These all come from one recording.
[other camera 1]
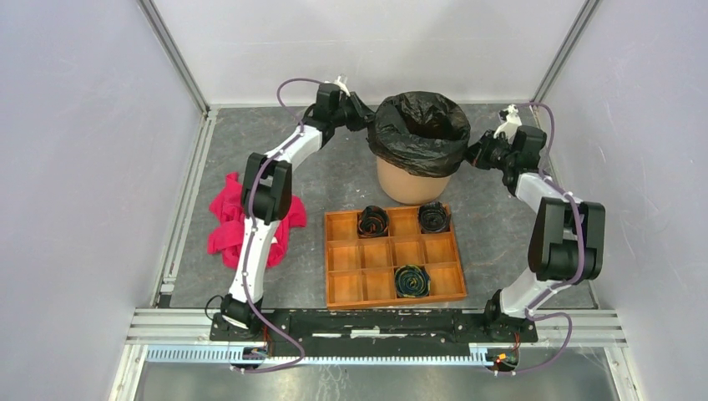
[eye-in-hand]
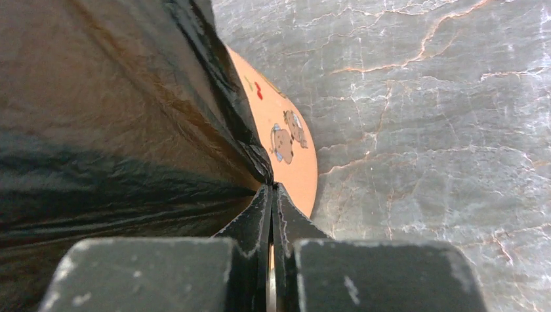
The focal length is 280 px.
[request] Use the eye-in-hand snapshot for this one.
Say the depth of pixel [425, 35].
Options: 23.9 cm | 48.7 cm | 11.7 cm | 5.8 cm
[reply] 23.9 cm
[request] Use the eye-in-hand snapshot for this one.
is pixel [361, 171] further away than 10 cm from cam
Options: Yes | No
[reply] Yes
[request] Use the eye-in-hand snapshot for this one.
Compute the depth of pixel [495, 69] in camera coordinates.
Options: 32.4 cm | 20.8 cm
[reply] 20.8 cm
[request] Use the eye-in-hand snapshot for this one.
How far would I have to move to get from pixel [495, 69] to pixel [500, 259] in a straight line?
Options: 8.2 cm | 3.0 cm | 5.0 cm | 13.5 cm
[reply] 13.5 cm
